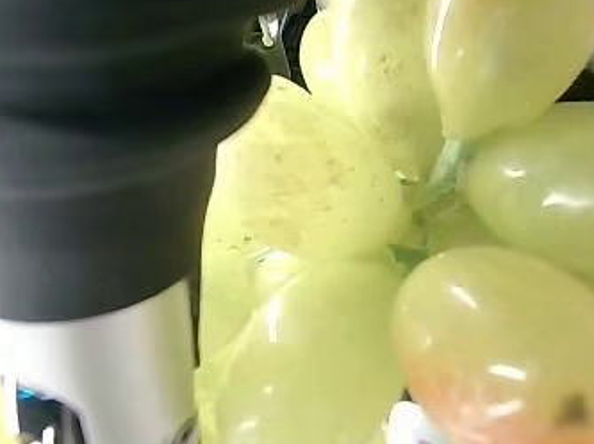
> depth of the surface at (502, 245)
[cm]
8.4
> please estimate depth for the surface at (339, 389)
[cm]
8.9
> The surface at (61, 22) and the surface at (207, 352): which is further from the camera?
surface at (207, 352)
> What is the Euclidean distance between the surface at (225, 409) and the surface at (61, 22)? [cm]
6.4
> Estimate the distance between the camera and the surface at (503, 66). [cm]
7.1
